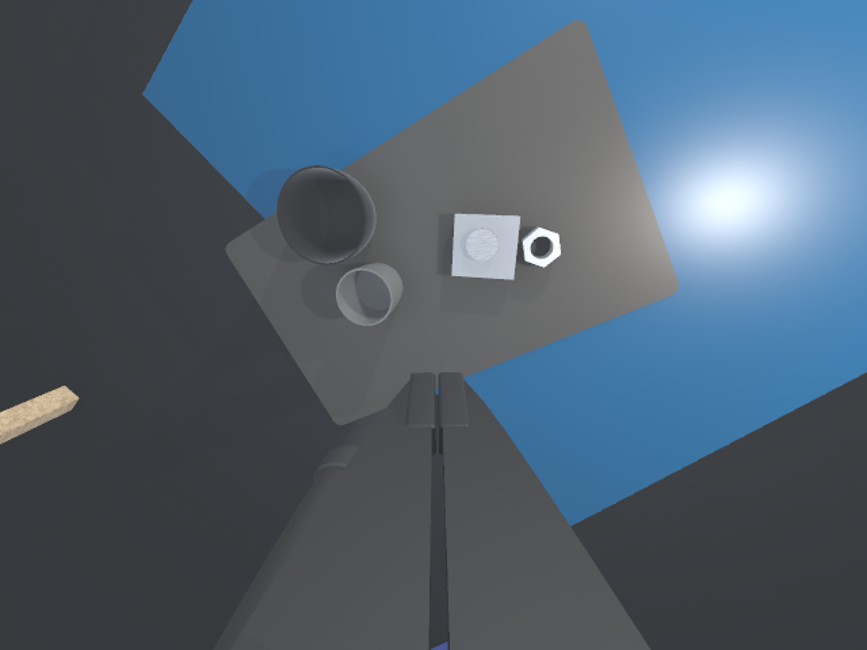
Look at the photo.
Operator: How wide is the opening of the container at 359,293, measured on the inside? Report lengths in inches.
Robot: 2.5 inches.
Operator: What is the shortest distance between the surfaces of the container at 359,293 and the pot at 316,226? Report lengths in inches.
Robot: 0.5 inches.
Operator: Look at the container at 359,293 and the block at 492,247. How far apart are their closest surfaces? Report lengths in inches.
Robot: 2.6 inches.
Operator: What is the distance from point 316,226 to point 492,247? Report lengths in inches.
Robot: 8.7 inches.
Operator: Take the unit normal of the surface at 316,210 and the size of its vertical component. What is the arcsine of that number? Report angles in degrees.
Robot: 88 degrees.
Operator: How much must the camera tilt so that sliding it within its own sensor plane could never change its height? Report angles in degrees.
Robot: 21 degrees.
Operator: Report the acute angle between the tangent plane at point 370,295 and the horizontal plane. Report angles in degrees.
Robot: 1 degree.
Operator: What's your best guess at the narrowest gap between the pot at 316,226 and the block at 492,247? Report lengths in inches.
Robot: 3.6 inches.
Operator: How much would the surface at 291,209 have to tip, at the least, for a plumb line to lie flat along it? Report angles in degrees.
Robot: 6 degrees.
